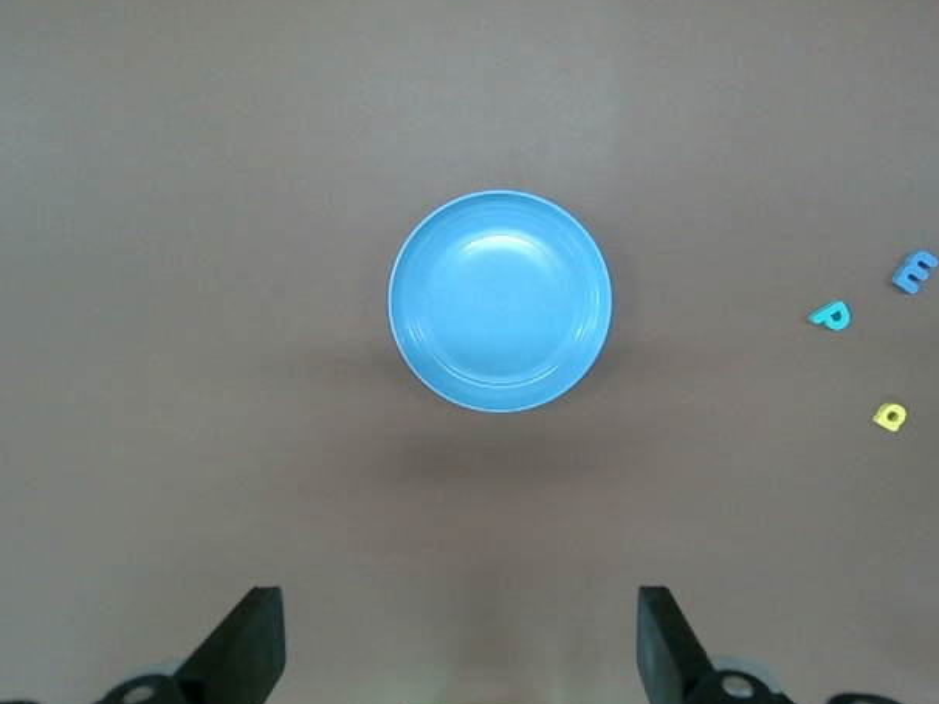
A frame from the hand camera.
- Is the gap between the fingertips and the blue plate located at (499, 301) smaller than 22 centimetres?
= No.
